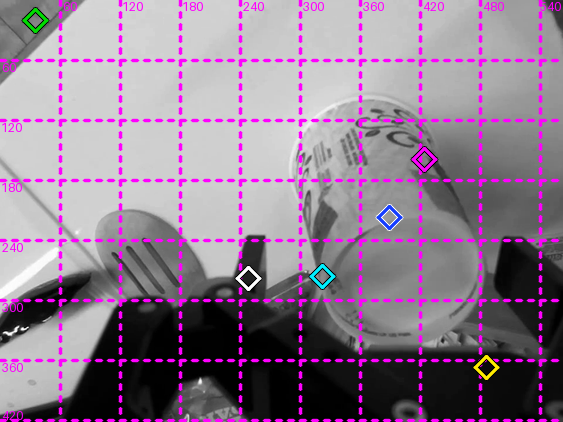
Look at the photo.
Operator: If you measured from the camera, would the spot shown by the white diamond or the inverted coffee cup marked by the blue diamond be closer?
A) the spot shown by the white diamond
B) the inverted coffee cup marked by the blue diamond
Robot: A
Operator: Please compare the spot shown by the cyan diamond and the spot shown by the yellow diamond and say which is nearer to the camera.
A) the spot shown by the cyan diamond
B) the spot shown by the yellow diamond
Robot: B
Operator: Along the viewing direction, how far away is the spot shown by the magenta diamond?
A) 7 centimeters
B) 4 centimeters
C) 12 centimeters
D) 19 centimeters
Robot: D
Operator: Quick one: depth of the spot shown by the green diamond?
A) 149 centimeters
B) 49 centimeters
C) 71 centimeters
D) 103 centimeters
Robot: D
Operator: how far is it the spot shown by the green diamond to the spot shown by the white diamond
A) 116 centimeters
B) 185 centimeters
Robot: A
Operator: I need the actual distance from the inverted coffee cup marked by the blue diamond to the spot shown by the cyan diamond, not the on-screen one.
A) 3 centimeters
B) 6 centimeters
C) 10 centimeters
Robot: A
